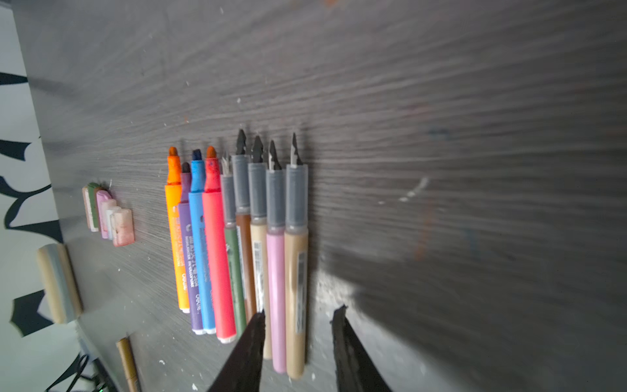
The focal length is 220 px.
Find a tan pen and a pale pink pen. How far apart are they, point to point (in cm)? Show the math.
Tan pen: at (297, 232), depth: about 10.4 cm
Pale pink pen: at (275, 180), depth: about 10.7 cm
Offset in the image plane: about 2.5 cm
Depth offset = 10.7 - 10.4 = 0.3 cm
Total distance = sqrt(offset in the image plane^2 + depth offset^2) = sqrt(2.5^2 + 0.3^2) = 2.5 cm
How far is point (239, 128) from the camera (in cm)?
12.9
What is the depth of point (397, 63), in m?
0.078
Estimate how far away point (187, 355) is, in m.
0.219
